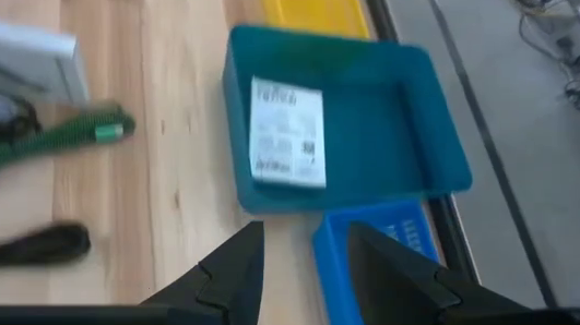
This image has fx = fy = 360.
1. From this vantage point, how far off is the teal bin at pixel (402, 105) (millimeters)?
483 mm from the camera.
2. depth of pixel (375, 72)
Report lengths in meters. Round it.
Close to 0.47 m.
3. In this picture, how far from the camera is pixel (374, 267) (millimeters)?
That's 84 mm.
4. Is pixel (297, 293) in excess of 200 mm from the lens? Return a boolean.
True
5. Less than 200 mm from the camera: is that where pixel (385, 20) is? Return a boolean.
False
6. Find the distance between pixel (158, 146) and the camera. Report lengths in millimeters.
It's about 341 mm away.
